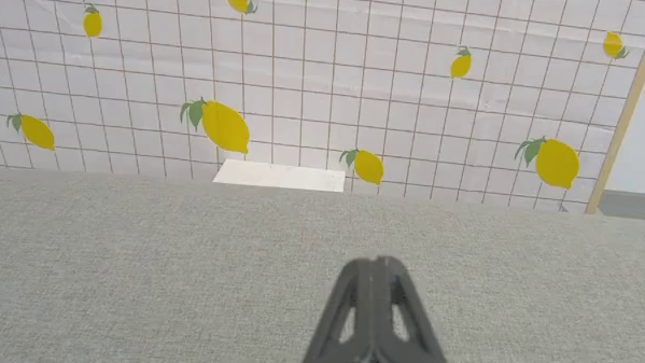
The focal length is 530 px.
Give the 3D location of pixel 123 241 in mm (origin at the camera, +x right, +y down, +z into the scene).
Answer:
(-130, 40, 349)

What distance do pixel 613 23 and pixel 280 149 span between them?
23.02 inches

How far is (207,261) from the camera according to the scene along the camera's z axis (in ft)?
1.08

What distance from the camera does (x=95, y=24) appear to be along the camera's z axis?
89.7 cm

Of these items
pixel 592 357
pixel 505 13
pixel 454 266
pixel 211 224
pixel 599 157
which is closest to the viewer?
pixel 592 357

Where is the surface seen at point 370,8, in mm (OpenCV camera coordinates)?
(77, -270, 846)

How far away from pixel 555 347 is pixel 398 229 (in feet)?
0.47

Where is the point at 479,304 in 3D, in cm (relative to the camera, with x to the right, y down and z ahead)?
(9.4, 7.3, 30.3)

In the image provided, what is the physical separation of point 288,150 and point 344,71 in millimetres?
176

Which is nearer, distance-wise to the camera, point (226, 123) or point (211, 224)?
point (211, 224)

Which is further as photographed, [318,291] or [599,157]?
[599,157]

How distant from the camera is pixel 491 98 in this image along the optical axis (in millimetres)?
891

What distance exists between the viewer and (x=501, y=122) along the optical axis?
0.91 m

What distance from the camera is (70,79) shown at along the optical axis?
3.099 ft

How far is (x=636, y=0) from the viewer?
80.4 centimetres

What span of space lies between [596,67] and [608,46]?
0.04m

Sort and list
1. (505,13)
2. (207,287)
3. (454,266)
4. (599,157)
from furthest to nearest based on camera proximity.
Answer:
(599,157)
(505,13)
(454,266)
(207,287)

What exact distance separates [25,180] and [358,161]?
60.9cm

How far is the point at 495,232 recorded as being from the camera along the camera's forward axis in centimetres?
39.2

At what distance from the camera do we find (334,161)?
0.97 meters

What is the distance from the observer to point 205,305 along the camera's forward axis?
29.1 cm

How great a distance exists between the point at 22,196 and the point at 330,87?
581 millimetres

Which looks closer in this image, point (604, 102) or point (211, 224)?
point (211, 224)
